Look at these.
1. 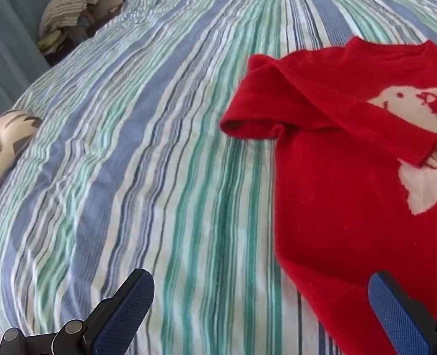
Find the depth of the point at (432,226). 14.9 cm or so.
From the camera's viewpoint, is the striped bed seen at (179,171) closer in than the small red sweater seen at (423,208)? No
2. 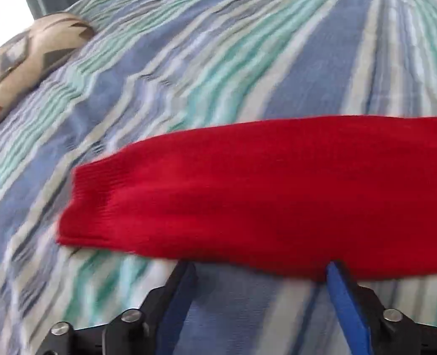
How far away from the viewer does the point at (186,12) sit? Estimated at 32.4 cm.
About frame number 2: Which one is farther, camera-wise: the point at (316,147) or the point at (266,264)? The point at (316,147) is the more distant one.
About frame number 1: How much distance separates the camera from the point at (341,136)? Maybe 23.1 cm.
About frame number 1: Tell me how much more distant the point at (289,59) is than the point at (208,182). By about 7.7 cm.
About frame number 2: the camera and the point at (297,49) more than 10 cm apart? Yes
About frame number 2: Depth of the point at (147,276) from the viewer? It's about 12.5 cm away.
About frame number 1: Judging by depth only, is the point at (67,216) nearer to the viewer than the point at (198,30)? Yes
